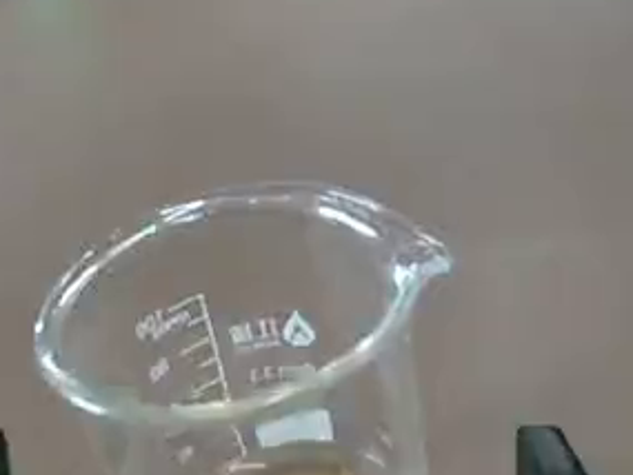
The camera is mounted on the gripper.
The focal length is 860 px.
Query: which of the spot at x=325, y=156 and the spot at x=105, y=67 does the camera see from farther away
Tell me briefly.
Result: I'd go with the spot at x=105, y=67.
Query: hey which is further back, the spot at x=494, y=174 or the spot at x=240, y=393
Tell me briefly.
Result: The spot at x=494, y=174 lies farther out.
Query: Is the spot at x=212, y=143 at a shallower depth than the spot at x=185, y=307? (yes/no)
Result: No.
Query: distance from the spot at x=240, y=393 to the spot at x=325, y=156 (inches)? Tell me briefly.
Result: My estimate is 6 in.
Query: From this vantage point, how far off is the spot at x=400, y=285 (inches)? Tell me briefly.
Result: That's 6 in.
Query: How far is the spot at x=494, y=174 to the spot at x=105, y=67 (inches)? Tell me briefly.
Result: That's roughly 9 in.
